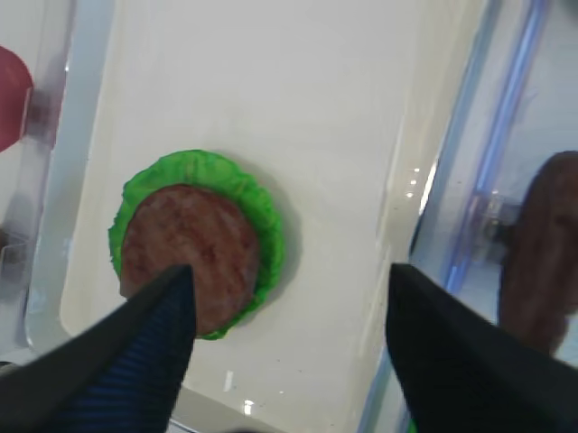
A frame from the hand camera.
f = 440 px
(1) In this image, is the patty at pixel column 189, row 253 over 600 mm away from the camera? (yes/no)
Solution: no
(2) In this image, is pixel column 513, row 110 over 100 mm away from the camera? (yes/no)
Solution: yes
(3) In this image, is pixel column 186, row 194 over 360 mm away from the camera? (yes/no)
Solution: no
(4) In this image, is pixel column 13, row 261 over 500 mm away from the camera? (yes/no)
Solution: no
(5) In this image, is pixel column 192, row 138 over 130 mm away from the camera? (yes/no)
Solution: yes
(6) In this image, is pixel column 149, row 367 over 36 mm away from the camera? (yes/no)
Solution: yes
